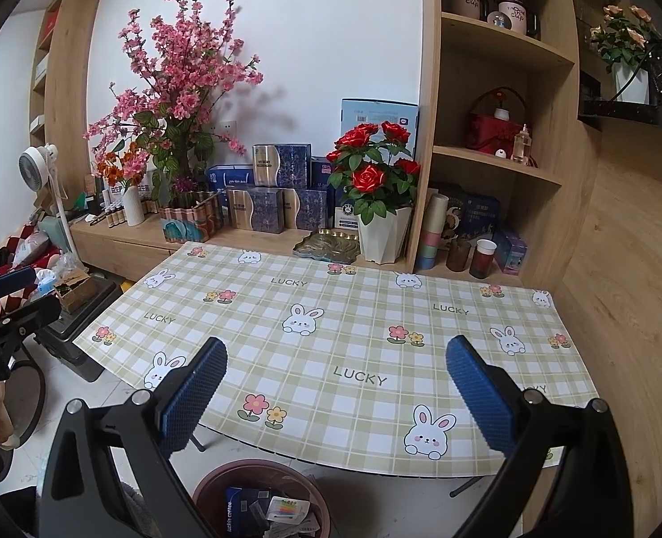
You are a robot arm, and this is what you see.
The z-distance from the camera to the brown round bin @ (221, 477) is 399 mm.
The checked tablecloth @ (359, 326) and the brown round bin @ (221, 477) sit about 446 mm from each other.
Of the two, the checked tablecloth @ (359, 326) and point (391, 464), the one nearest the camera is point (391, 464).
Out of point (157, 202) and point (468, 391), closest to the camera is point (468, 391).
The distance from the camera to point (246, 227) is 1052 mm.
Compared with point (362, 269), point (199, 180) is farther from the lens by 315 mm.
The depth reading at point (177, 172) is 1059 mm.
